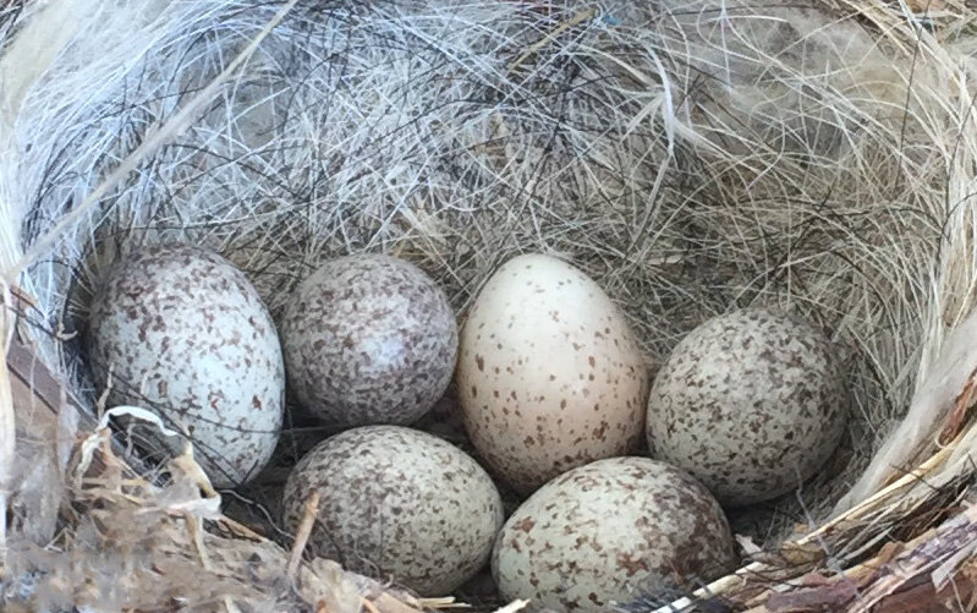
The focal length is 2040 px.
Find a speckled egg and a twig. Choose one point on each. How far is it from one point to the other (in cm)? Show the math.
Speckled egg: pixel (193, 352), depth ≈ 17.3 cm
Twig: pixel (303, 534), depth ≈ 14.4 cm
Offset across the image ≈ 1.7 cm
Depth offset = 17.3 - 14.4 = 2.9 cm
Straight-line distance = sqrt(offset across the image^2 + depth offset^2) = sqrt(1.7^2 + 2.9^2) = 3.4 cm
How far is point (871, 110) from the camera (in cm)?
19.3
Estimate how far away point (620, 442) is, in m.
0.19
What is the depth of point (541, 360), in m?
0.18
